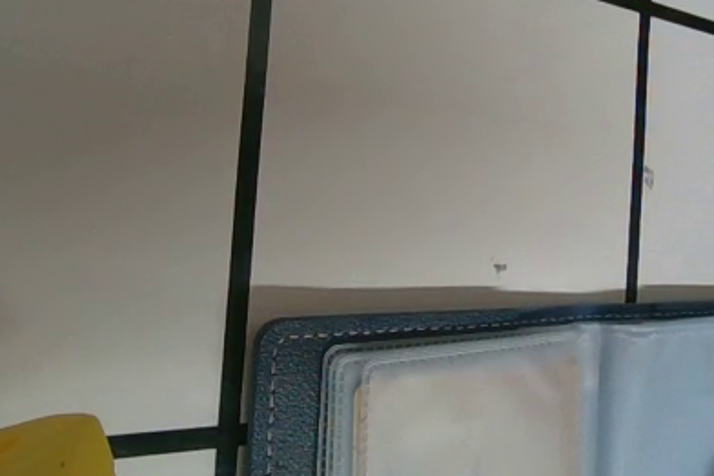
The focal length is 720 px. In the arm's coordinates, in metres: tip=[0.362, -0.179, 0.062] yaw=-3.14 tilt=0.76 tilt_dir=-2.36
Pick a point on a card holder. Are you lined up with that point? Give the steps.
Card holder: pixel (520, 465)
Spot straight below the gripper: (328, 387)
Offset right in the image ≈ 0.043 m
Offset up in the image ≈ -0.021 m
Image right, in the arm's axes = (cos(yaw), sin(yaw)) = (cos(-3.14), sin(-3.14)) = (-1.000, -0.002)
Image up, in the arm's axes = (-sin(yaw), cos(yaw)) = (0.002, -1.000)
Move = offset right · image right + offset up · image up = 0.043 · (-1.000, -0.002) + (-0.021) · (0.002, -1.000) = (-0.043, 0.021) m
Goal = tip + move = (0.362, -0.179) + (-0.043, 0.021) = (0.319, -0.158) m
Distance to move = √((-0.043)² + 0.021²) = 0.048 m
Lined up (within 0.02 m)? 0.048 ≥ 0.02, so no
